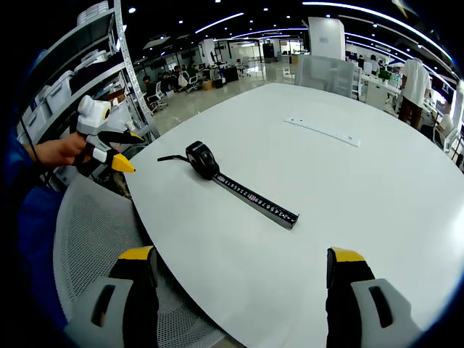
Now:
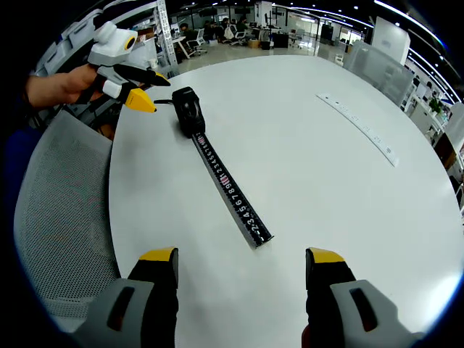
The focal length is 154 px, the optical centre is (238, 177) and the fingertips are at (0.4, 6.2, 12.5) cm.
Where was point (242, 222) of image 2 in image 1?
[277, 216]
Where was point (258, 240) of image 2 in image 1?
[291, 222]
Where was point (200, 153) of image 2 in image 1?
[224, 187]
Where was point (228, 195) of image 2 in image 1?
[260, 205]
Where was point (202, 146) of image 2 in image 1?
[224, 182]
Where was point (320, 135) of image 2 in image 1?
[298, 149]
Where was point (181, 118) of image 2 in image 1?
[199, 167]
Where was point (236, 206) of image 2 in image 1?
[268, 209]
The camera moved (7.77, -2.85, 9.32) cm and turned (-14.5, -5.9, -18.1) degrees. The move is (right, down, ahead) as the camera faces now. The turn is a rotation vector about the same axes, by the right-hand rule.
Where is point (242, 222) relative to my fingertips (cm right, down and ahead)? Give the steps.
Same point in image 1: (277, 216)
Lens distortion: small
Corrected for the turn = (277, 216) rotated by (14.5, 5.9, 18.1) degrees = (284, 190)
Shift in x = 284 − 242 = 42 px
Pixels from centre = 284 − 238 = 46 px
Depth = (focal length × move right − pixels from centre × move ahead) ÷ shift = (154 × 7.77 − 46 × 9.32) ÷ 42 = (1196.58 − 428.72) ÷ 42 = 767.86 ÷ 42 = 18.3 cm
Right of the camera = (x − centre x) × depth ÷ focal length = (242 − 238) × 18.3 ÷ 154 = 0.5 cm
Down from the camera = (y − centre y) × depth ÷ focal length = (222 − 177) × 18.3 ÷ 154 = 5.3 cm
From the fingertips = (right, down, depth) − fingertips = (0.5, 5.3, 18.3) − (0.4, 6.2, 12.5) = (0.1, -0.9, 5.8) cm
Between the fingers? no
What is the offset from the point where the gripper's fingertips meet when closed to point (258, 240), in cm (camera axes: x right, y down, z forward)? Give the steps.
Same point in image 1: (291, 222)
Lens distortion: small
Corrected for the turn = (291, 222) rotated by (14.5, 5.9, 18.1) degrees = (295, 200)
Shift in y = 200 − 240 = -40 px
Pixels from centre = 200 − 177 = 23 px
Depth = (focal length × move down − pixels from centre × move ahead) ÷ shift = (154 × (-2.85) − 23 × 9.32) ÷ (-40) = (-438.9 − 214.36) ÷ (-40) = -653.26 ÷ (-40) = 16.3 cm
Right of the camera ≈ 2.3 cm
Down from the camera ≈ 7.1 cm
From the fingertips = (right, down, depth) − fingertips = (2.3, 7.1, 16.3) − (0.4, 6.2, 12.5) = (1.9, 0.9, 3.8) cm
Between the fingers? no
